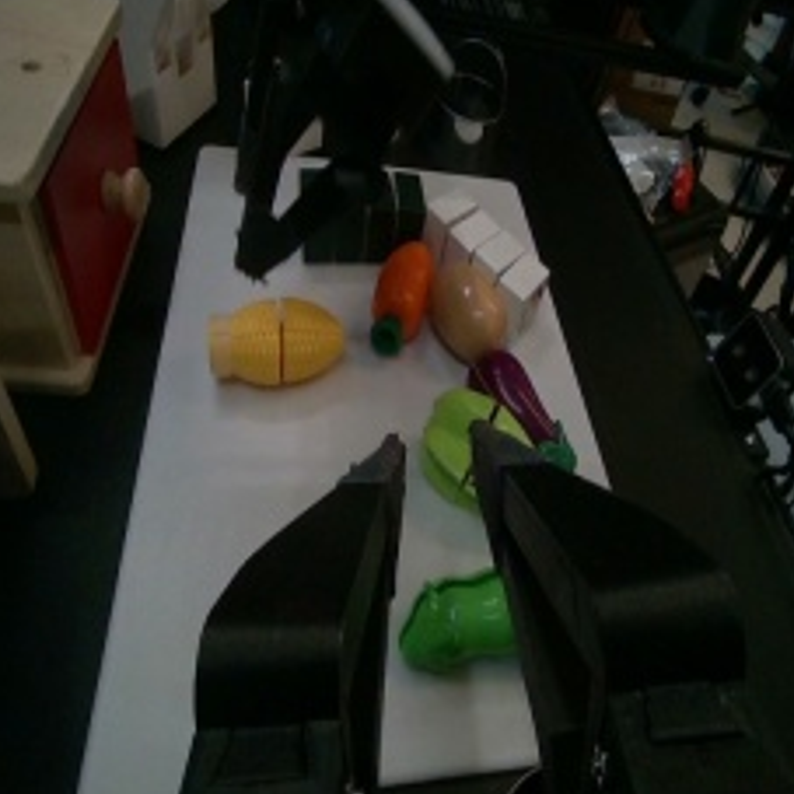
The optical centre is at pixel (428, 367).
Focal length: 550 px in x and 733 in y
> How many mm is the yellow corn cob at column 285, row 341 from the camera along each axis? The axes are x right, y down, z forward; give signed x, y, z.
-78, -11, 298
